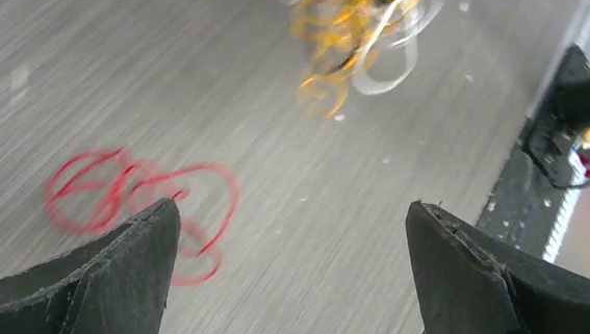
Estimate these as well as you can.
- Say which is nearer to the lens: the surface at (414, 239) or the surface at (477, 217).
- The surface at (414, 239)
- Say which is nearer to the lens: the surface at (440, 171) or the surface at (135, 85).
- The surface at (135, 85)
- Say which is nearer to the lens: the surface at (170, 219) or the surface at (416, 96).
- The surface at (170, 219)
- distance from camera to the surface at (377, 178), in centimeters? Roughly is fine.
- 41 cm
